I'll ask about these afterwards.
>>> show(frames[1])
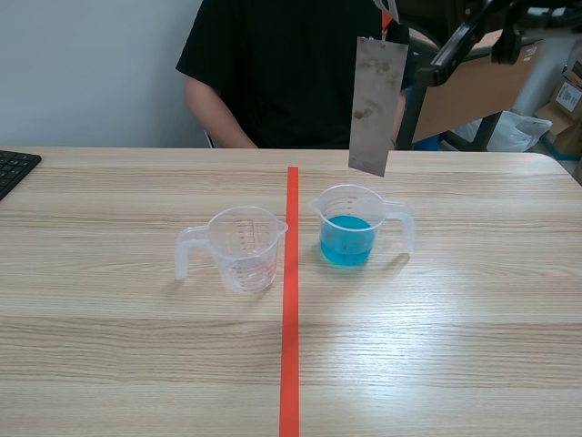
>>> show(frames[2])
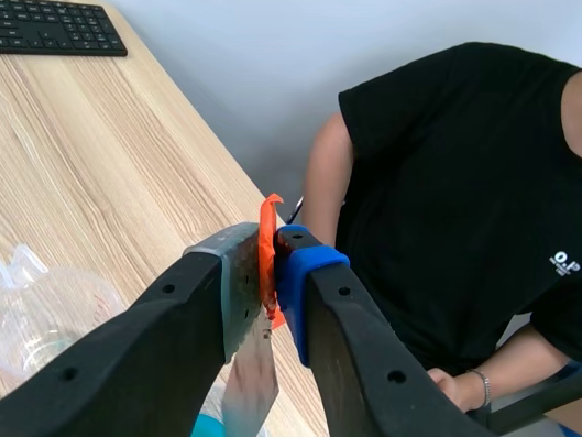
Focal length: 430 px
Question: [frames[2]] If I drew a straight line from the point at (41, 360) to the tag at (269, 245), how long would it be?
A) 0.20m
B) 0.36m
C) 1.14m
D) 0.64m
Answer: B)

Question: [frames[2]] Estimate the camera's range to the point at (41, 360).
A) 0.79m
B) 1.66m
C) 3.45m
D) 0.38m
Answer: D)

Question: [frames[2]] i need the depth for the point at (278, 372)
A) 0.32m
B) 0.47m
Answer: B)

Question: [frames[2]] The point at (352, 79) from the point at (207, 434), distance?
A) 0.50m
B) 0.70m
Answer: B)

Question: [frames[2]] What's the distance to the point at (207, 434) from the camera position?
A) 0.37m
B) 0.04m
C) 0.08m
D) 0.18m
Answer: A)

